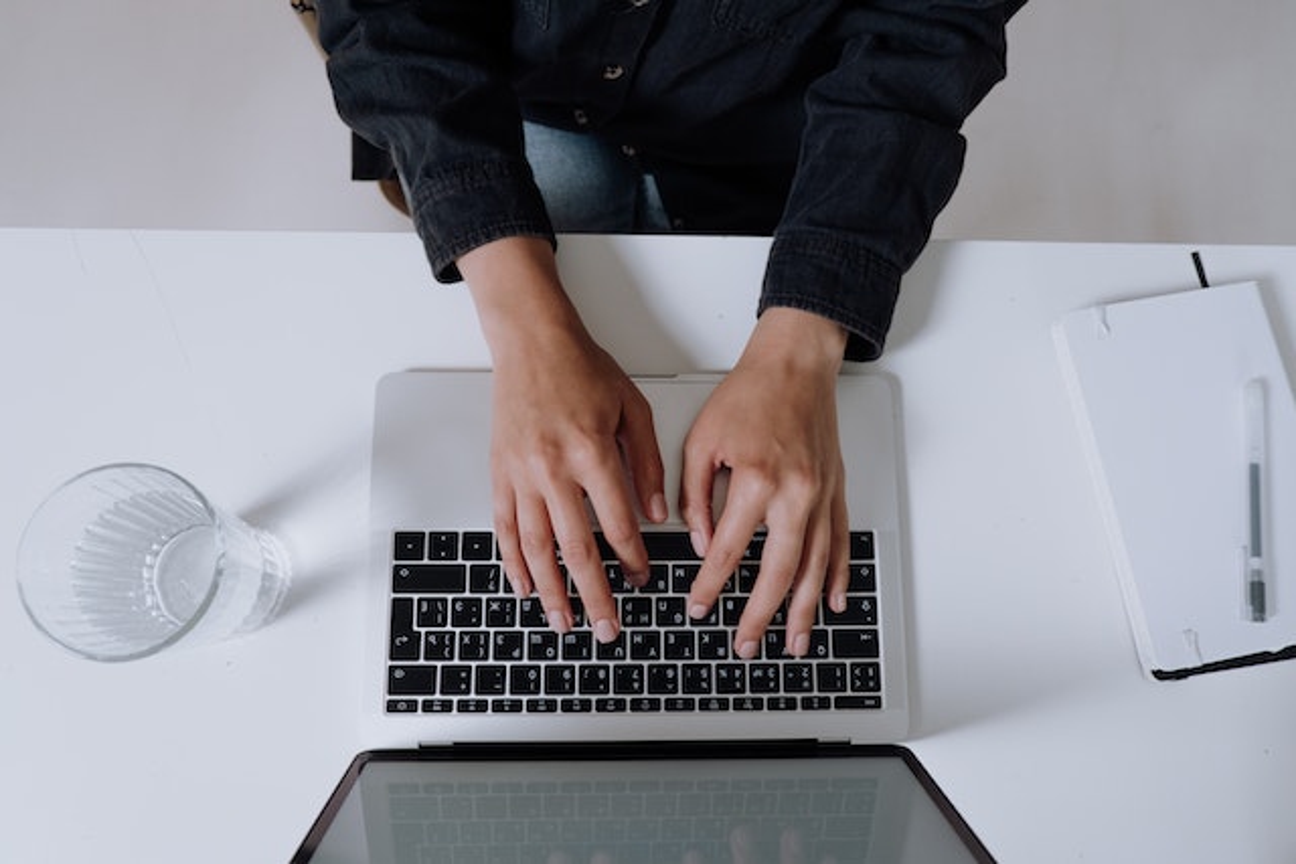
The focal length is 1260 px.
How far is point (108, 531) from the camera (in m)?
0.703
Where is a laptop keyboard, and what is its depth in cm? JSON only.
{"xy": [626, 672], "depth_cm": 69.7}
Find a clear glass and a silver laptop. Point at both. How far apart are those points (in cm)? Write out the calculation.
Clear glass: at (144, 565), depth ≈ 70.9 cm
Silver laptop: at (659, 652), depth ≈ 70.0 cm
Difference across the image ≈ 29.3 cm
Depth difference = 70.9 - 70.0 = 0.9 cm
Total distance = √(difference across the image² + depth difference²) = √(29.3² + 0.9²) = 29.3 cm
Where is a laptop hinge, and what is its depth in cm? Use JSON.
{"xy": [644, 747], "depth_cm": 68.4}
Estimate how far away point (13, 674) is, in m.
0.702
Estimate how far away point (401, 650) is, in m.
0.697
